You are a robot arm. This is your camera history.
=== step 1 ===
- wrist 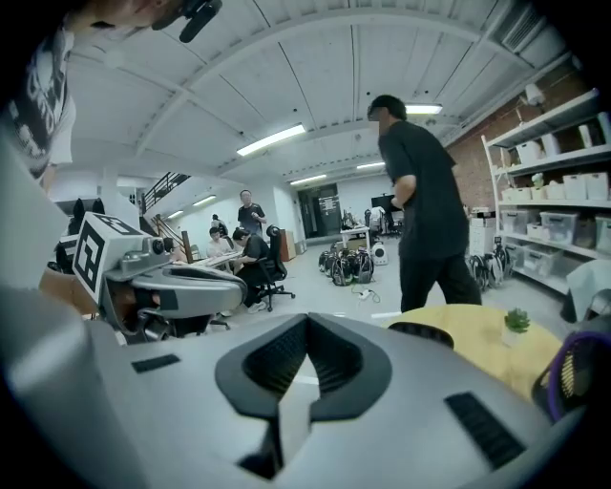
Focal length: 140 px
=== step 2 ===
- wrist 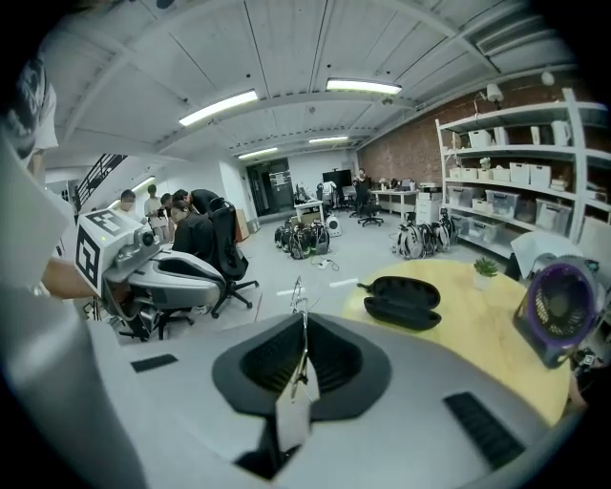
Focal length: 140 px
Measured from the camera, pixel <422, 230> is 5.2 feet away.
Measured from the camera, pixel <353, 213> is 14.9 feet away.
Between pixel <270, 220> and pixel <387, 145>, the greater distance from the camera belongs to pixel <270, 220>.
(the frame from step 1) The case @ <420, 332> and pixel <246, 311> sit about 6.7 feet from each other.
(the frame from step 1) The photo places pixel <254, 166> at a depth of 11.7 feet.
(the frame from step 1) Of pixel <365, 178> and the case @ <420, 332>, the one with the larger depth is pixel <365, 178>.
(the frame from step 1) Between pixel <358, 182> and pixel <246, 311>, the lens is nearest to pixel <246, 311>.
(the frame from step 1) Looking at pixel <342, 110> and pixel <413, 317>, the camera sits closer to pixel <413, 317>.
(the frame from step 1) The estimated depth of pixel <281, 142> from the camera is 8.6 feet.
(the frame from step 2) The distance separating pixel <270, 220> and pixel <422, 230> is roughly 15.1 feet.
